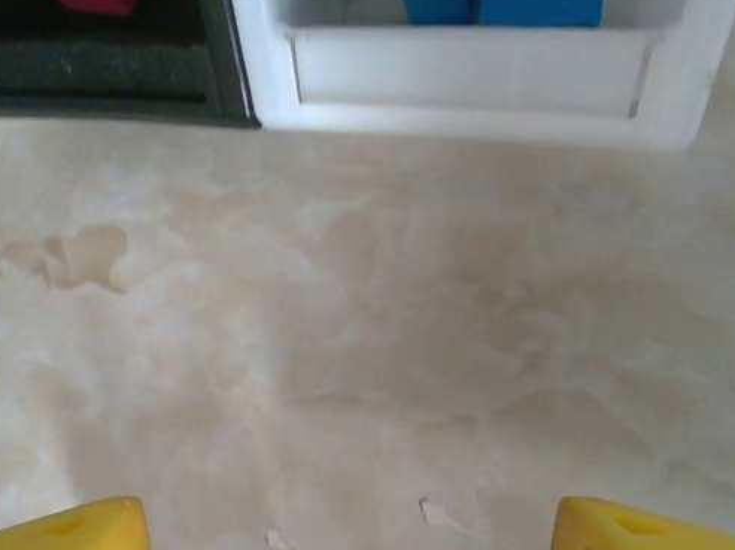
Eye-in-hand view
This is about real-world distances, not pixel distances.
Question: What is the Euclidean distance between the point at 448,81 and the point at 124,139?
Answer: 14 cm

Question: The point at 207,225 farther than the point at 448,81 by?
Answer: 5 cm

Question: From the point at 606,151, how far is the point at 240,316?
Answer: 13 cm

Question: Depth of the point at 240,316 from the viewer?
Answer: 20 cm

